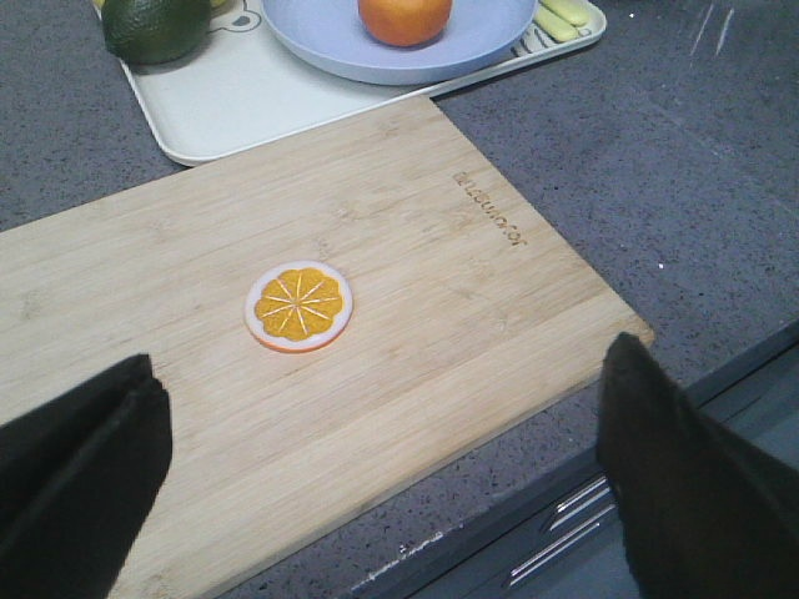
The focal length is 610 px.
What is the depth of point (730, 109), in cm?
45.2
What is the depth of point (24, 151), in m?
0.42
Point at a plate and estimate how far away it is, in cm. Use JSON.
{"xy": [322, 31], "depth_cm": 52.0}
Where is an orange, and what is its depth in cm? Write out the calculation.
Position in the image: (395, 21)
Edges: (363, 23), (446, 23)
Size in pixels = 446 - 363 = 83 px
Actual size ≈ 6.5 cm
Depth = focal length × actual size / size in pixels = 610 × 6.5 / 83 = 47.8 cm
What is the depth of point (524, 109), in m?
0.45
